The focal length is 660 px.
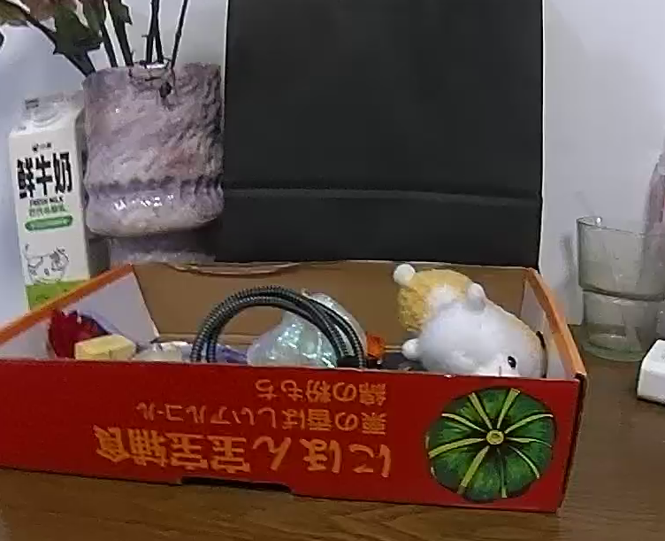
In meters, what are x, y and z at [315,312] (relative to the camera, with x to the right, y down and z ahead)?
(-0.009, 0.022, 0.353)

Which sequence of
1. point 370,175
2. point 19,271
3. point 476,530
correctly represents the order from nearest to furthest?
point 476,530 → point 370,175 → point 19,271

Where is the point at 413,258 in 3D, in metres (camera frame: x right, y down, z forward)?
(0.063, -0.010, 0.521)

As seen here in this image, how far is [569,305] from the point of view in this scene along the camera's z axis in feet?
2.01

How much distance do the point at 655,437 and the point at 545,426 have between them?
5.54 inches

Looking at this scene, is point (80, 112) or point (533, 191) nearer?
point (533, 191)

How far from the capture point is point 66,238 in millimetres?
602

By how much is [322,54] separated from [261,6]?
0.07 m

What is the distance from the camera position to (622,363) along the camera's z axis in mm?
492

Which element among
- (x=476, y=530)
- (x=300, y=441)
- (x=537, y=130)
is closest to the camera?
(x=476, y=530)

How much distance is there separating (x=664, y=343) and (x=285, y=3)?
15.71 inches

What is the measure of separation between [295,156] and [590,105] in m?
0.28

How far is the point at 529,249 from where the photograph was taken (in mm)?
490

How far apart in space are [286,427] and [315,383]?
27 millimetres

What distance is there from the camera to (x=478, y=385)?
278mm

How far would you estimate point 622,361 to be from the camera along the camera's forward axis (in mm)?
497

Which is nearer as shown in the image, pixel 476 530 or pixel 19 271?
pixel 476 530

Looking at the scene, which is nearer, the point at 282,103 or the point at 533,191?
the point at 533,191

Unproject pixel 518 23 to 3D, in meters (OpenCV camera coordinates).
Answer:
(0.134, -0.192, 0.459)

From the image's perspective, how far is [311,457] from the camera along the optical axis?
0.992ft

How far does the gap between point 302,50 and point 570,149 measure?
0.26 m

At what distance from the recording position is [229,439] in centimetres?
30.8

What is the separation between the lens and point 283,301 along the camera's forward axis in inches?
14.02
